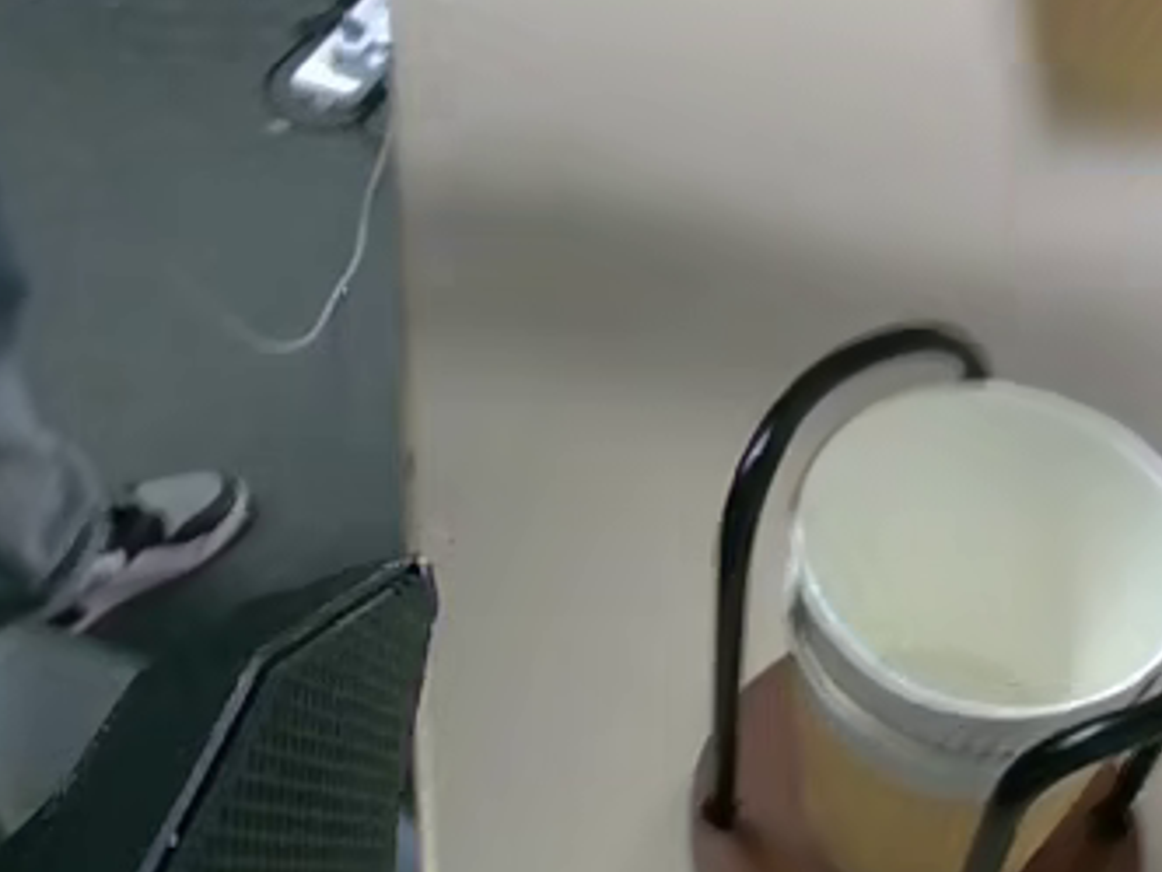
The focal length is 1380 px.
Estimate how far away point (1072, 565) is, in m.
0.252
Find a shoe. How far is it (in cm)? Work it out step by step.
Position in the image: (173, 523)
Edges: (80, 573), (245, 487)
Size in the image = √((245 - 80)² + (573 - 487)²) = 186 px
Actual size ≈ 17.3 cm
Distance from the camera = focal length · actual size / size in the image = 1380 · 17.3 / 186 = 128.4 cm
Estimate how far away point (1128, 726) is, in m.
0.211
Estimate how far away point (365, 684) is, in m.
0.089
